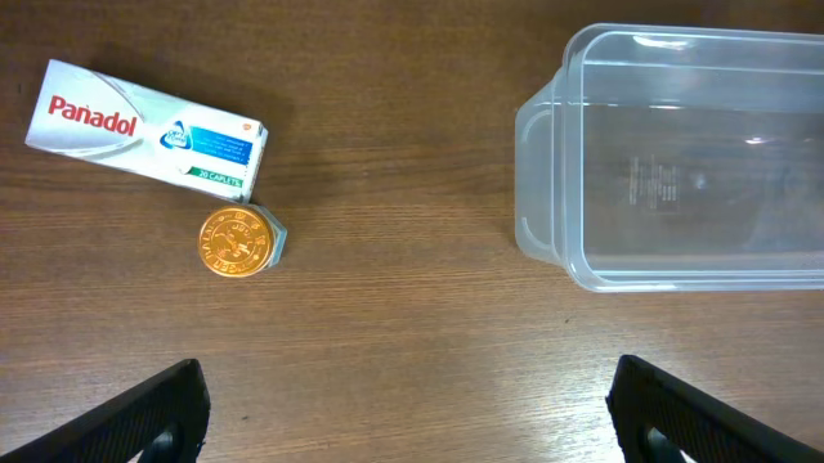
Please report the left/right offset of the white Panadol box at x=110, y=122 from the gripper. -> Best guess: 6.9 inches left.
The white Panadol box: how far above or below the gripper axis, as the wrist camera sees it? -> Around 1.0 inches up, I think.
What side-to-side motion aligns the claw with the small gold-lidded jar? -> Around 3.6 inches left.
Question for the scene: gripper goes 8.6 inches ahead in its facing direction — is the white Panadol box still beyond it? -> no
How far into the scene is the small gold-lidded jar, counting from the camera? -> The depth is 8.9 inches.
